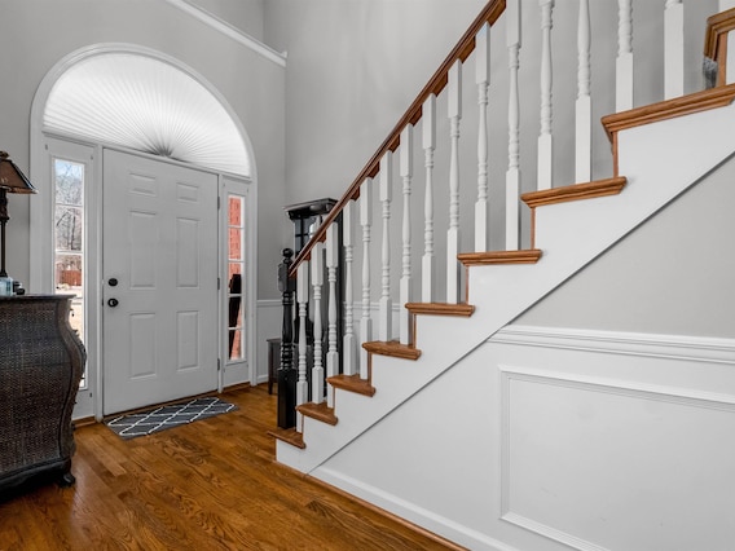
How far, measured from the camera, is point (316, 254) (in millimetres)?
2061

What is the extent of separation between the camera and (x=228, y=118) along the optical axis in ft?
11.9

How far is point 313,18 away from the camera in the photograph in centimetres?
381

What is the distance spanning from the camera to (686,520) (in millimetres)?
1141

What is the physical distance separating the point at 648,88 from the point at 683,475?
191 cm

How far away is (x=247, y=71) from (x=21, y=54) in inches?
69.3

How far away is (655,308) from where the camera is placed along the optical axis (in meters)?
1.17

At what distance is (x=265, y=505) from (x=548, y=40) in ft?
7.15

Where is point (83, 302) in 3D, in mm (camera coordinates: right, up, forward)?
(-2017, -188, 2797)

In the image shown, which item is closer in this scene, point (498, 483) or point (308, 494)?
point (498, 483)

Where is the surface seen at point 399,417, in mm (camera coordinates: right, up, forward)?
(134, -606, 1705)

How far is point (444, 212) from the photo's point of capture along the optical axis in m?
2.83

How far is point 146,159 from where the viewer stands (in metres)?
3.09

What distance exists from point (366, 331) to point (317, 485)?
2.72 ft

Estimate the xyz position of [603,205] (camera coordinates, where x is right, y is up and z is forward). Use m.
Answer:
(0.72, 0.22, 1.23)

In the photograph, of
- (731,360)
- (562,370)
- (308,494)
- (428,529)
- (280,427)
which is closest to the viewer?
(731,360)

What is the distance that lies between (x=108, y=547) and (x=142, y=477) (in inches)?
21.6

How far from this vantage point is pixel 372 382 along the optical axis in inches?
70.2

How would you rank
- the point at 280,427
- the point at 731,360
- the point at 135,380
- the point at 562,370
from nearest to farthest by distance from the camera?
the point at 731,360 → the point at 562,370 → the point at 280,427 → the point at 135,380

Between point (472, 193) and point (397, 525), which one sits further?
point (472, 193)

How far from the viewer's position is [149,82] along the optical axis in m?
3.15

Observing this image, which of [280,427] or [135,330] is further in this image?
[135,330]

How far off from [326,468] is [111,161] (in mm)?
2624
